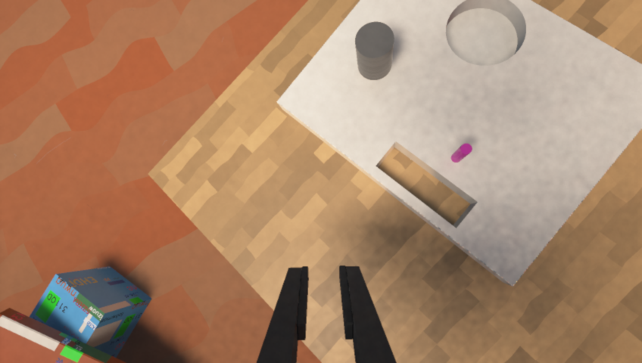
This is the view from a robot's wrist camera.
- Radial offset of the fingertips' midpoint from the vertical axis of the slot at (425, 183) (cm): 6.3
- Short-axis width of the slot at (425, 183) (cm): 1.9
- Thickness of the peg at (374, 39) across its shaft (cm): 2.1
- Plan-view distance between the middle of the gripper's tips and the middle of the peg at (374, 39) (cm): 11.7
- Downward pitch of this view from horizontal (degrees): 78
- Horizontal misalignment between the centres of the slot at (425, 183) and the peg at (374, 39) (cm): 7.8
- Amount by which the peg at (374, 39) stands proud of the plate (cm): 2.8
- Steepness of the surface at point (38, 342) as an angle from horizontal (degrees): 20
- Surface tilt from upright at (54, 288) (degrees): 90
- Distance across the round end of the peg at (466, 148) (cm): 0.6
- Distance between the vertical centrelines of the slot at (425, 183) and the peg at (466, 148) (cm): 2.2
